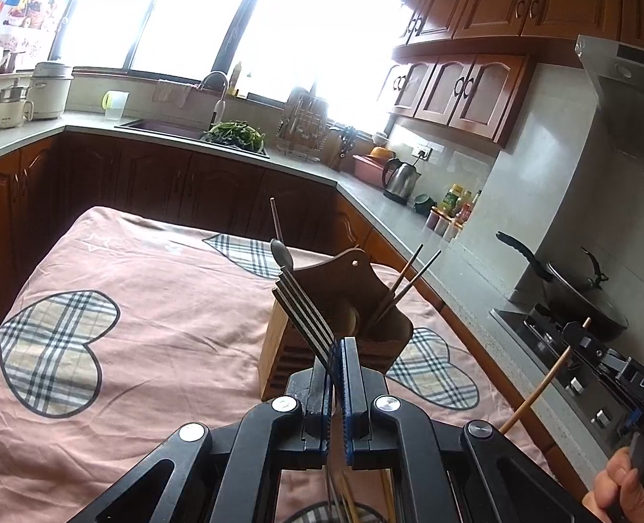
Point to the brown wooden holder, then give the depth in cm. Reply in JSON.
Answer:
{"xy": [299, 350], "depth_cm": 29.2}

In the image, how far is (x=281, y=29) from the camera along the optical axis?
5.198 feet

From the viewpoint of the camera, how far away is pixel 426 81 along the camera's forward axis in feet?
4.362

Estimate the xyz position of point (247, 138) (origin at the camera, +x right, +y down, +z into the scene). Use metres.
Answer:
(-0.394, -0.647, 1.449)

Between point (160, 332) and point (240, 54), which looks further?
point (240, 54)

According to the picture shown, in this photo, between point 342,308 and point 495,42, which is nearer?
point 342,308

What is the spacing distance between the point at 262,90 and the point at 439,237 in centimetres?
150.3

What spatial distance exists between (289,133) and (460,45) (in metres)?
1.055

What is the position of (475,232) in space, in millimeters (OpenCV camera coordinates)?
(577, -114, 1026)

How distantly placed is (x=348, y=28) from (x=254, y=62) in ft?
2.387

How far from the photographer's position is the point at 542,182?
0.769 m

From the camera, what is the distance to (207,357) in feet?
1.131

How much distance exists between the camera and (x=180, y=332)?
14.09 inches

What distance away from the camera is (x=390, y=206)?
1.410m

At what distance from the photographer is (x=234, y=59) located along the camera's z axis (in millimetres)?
1615

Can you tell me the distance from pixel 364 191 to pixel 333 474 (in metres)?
1.389

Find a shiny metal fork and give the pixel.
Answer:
(305,310)

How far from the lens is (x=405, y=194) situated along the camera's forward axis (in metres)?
1.590

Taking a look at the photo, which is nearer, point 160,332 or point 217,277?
point 160,332
